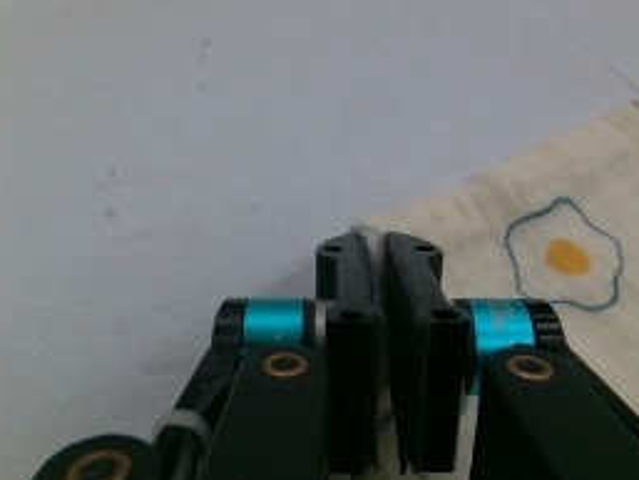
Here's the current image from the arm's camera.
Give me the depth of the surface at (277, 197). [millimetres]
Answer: 130 millimetres
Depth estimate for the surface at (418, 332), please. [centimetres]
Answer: 7.6 centimetres
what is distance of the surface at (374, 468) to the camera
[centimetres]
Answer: 8.1 centimetres
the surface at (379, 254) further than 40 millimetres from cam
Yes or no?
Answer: yes
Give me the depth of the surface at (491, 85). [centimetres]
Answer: 15.6 centimetres
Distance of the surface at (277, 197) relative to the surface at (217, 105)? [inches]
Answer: 1.4 inches
